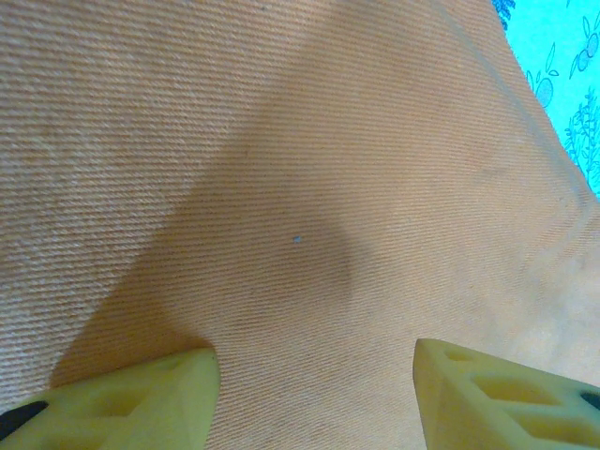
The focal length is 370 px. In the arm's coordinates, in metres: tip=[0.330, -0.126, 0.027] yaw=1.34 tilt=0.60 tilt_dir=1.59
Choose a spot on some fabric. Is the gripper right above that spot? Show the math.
Fabric: pixel (305, 187)
Spot straight below the gripper: (282, 332)
Error right in the picture ~ 0.008 m
Error up in the picture ~ 0.042 m
Picture right, in the arm's axes = (cos(yaw), sin(yaw)) = (cos(1.34), sin(1.34)) = (0.229, 0.973)
Picture up, in the arm's axes = (-sin(yaw), cos(yaw)) = (-0.973, 0.229)
Move = error right * picture right + error up * picture up = 0.008 * (0.229, 0.973) + 0.042 * (-0.973, 0.229) = (-0.039, 0.017) m
New position = tip + move = (0.330, -0.126) + (-0.039, 0.017) = (0.291, -0.109) m
Length of the move = sqrt((-0.039)**2 + 0.017**2) = 0.043 m
Lined up (within 0.02 m)? 0.043 >= 0.02, so no
